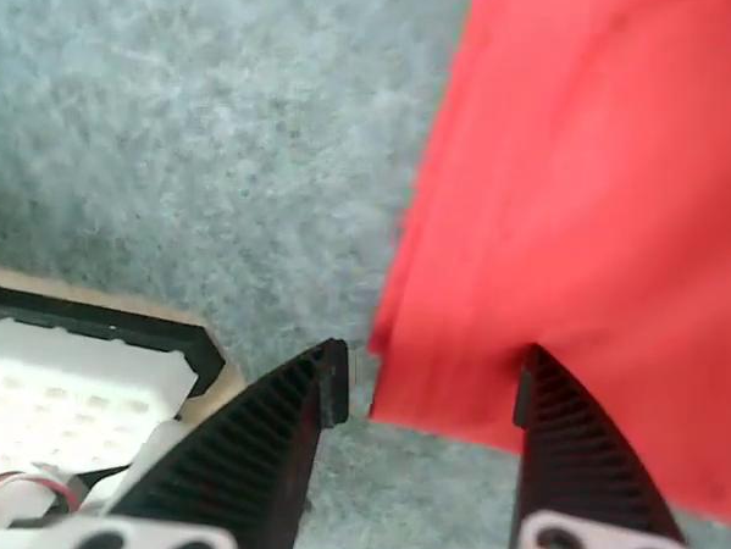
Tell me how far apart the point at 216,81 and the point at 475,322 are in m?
0.08

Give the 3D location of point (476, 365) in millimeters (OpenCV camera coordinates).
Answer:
(28, 23, 138)

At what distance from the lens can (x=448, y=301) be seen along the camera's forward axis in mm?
130

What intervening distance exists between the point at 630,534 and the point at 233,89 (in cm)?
10.3

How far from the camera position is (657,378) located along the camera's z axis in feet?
0.42

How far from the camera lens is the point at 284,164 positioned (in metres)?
0.12

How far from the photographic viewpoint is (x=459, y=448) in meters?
0.15

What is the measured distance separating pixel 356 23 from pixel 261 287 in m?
0.06

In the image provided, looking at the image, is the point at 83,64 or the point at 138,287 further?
the point at 138,287

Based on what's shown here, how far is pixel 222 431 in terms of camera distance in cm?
9.7

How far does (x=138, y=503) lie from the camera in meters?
0.08

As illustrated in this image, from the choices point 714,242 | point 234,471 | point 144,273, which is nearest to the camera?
point 234,471

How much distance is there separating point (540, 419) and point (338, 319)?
0.181 ft

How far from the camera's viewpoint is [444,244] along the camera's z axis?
0.12m

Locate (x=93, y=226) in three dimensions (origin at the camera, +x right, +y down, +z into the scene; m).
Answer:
(-0.065, -0.011, 0.134)

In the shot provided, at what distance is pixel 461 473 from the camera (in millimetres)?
159

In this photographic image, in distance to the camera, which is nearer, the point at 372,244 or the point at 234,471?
the point at 234,471

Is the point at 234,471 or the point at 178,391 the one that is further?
the point at 178,391

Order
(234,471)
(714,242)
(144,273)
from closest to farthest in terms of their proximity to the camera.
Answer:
1. (234,471)
2. (714,242)
3. (144,273)

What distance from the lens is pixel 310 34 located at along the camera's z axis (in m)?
0.10

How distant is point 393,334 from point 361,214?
0.03m

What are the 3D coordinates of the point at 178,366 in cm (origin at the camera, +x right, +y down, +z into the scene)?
(-4.8, 2.4, 14.5)

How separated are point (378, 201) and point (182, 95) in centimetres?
4.6
